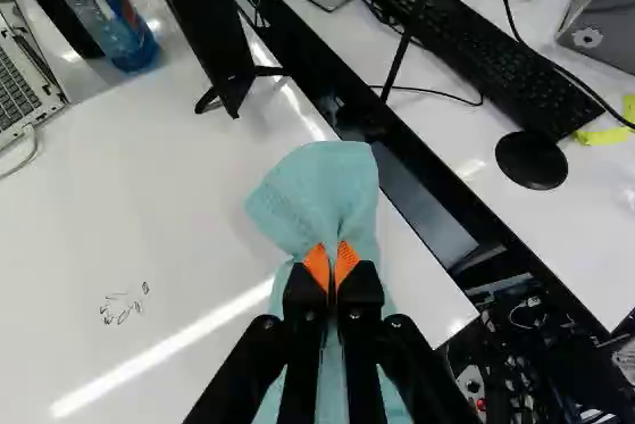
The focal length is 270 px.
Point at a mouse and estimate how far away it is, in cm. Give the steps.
Pixel: (532, 160)
Opposite edges: (507, 135), (557, 186)
Span in pixels = √((557 − 507)² + (186 − 135)²) = 71 px
Actual span ≈ 8.9 cm
Distance = focal length × actual span ÷ span in pixels = 270 × 8.9 ÷ 71 = 33.8 cm
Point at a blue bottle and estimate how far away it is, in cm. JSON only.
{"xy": [109, 25], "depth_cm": 38.4}
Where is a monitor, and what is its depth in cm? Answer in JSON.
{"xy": [200, 15], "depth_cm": 24.5}
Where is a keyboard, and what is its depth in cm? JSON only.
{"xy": [478, 49], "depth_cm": 40.3}
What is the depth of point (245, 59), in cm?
32.7
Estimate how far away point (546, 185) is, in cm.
33.6
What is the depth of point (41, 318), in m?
0.29
